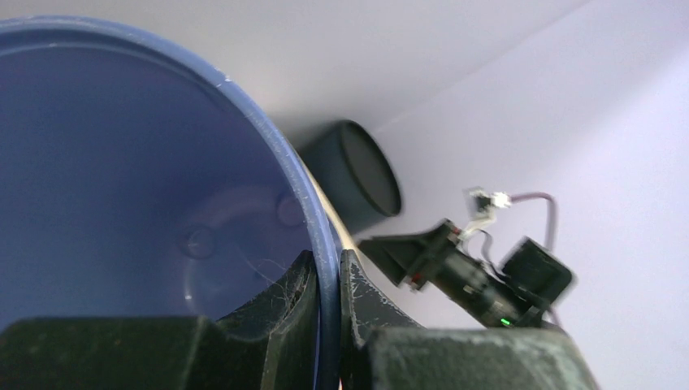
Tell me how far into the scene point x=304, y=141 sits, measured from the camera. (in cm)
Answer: The depth is 77.9 cm.
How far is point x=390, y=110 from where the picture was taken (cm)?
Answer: About 78.9 cm from the camera.
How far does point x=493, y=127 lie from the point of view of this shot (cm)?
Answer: The depth is 74.3 cm.
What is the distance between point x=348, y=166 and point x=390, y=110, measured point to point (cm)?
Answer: 19.7 cm or so.
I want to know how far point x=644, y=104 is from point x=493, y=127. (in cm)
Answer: It comes to 25.7 cm.
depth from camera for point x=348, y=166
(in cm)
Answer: The depth is 68.3 cm.
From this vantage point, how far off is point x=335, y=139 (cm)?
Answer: Point x=335, y=139 sits about 70.7 cm away.
